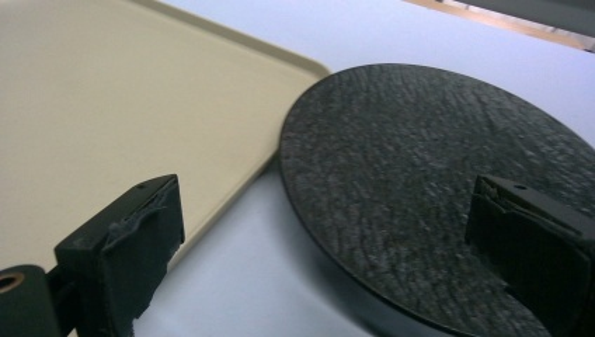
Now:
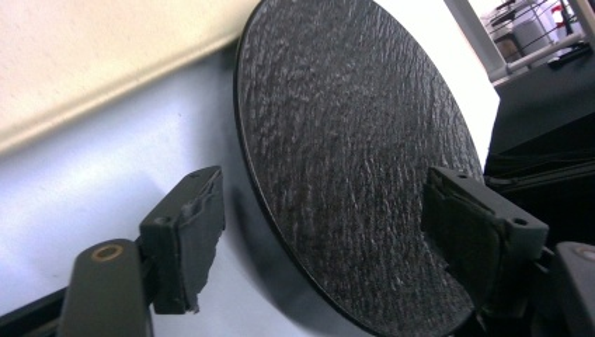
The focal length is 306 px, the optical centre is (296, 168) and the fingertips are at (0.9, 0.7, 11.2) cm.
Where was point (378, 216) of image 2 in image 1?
[459, 231]
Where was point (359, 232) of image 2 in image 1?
[438, 252]
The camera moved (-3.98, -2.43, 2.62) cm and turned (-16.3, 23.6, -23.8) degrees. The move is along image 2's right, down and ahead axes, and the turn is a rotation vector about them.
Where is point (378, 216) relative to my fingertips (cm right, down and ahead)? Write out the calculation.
Match in image 1: (459, 231)
Lens distortion: small
With the camera's turn undone = (459, 231) rotated by (16.3, -23.6, 23.8) degrees = (303, 170)
Shift in x = 303 - 378 = -75 px
Pixels from centre = 303 - 296 = 7 px
Depth = (focal length · move right - pixels from centre · move ahead) / shift = (306 · (-3.98) - 7 · 2.62) / (-75) = (-1217.88 - 18.34) / (-75) = -1236.22 / (-75) = 16.5 cm
Right of the camera = (x - centre x) · depth / focal length = (378 - 296) · 16.5 / 306 = 4.4 cm
Down from the camera = (y - centre y) · depth / focal length = (216 - 168) · 16.5 / 306 = 2.6 cm
Offset = (right, down, depth) - fingertips = (4.4, 2.6, 16.5) - (0.9, 0.7, 11.2) = (3.5, 1.9, 5.3) cm
Between the fingers? no
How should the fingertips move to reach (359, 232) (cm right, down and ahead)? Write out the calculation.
Match in image 1: (438, 252)
Lens distortion: small
With the camera's turn undone = (438, 252) rotated by (16.3, -23.6, 23.8) degrees = (280, 181)
Shift in x = 280 - 359 = -79 px
Pixels from centre = 280 - 296 = -16 px
Depth = (focal length · move right - pixels from centre · move ahead) / shift = (306 · (-3.98) - (-16) · 2.62) / (-79) = (-1217.88 - (-41.92)) / (-79) = -1175.96 / (-79) = 14.9 cm
Right of the camera = (x - centre x) · depth / focal length = (359 - 296) · 14.9 / 306 = 3.1 cm
Down from the camera = (y - centre y) · depth / focal length = (232 - 168) · 14.9 / 306 = 3.1 cm
Offset = (right, down, depth) - fingertips = (3.1, 3.1, 14.9) - (0.9, 0.7, 11.2) = (2.2, 2.4, 3.7) cm
Between the fingers? no
